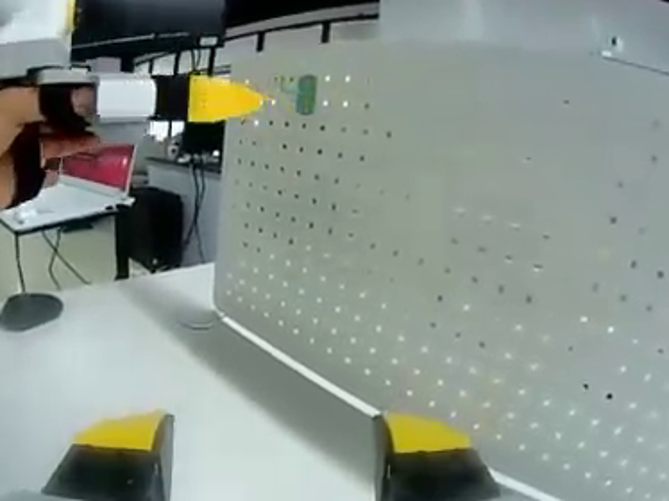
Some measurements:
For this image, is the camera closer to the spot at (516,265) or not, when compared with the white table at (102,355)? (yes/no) yes
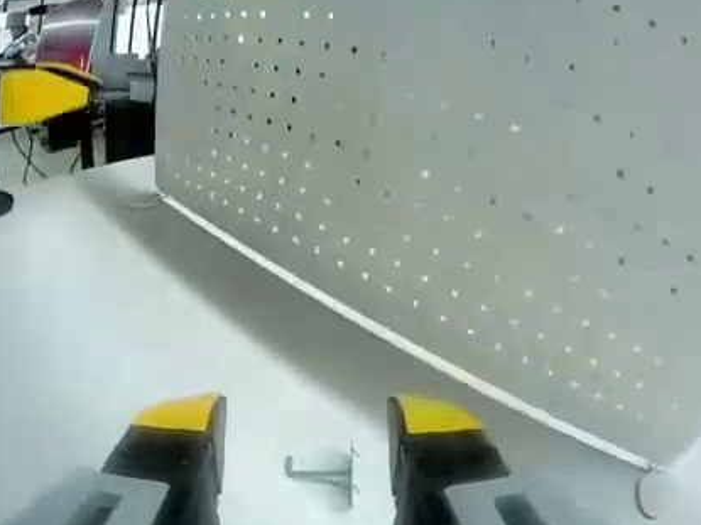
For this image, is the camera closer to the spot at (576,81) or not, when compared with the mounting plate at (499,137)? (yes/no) yes
